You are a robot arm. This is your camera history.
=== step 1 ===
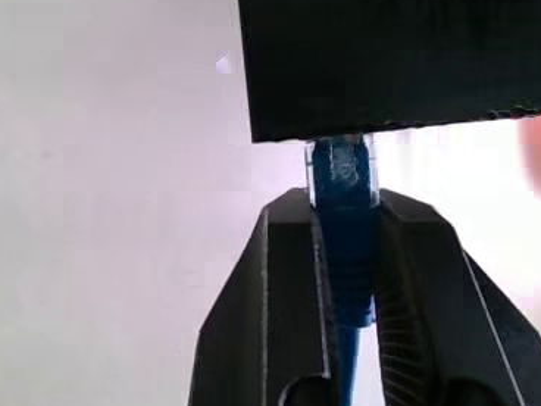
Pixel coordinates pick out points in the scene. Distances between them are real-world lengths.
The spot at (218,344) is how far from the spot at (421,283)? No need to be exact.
1 in
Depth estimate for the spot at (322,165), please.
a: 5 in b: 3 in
b
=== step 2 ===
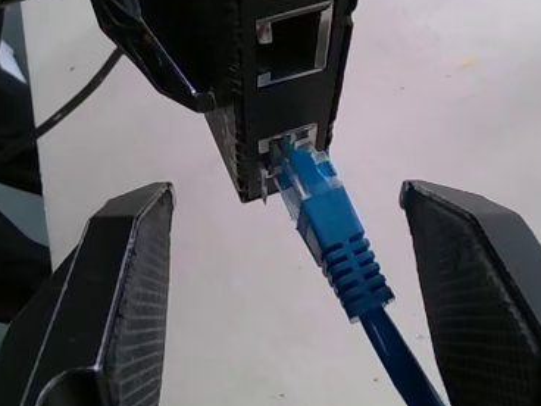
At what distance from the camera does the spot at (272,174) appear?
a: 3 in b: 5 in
b
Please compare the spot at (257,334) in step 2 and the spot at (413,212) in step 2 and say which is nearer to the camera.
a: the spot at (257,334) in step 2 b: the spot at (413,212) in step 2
b
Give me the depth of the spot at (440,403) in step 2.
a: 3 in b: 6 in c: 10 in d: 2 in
a
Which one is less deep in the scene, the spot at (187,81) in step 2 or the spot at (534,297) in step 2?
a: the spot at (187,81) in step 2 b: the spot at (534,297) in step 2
b
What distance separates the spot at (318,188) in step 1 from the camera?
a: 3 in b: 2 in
a
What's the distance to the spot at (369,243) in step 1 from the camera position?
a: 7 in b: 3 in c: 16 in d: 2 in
b
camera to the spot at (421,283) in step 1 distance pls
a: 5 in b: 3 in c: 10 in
b
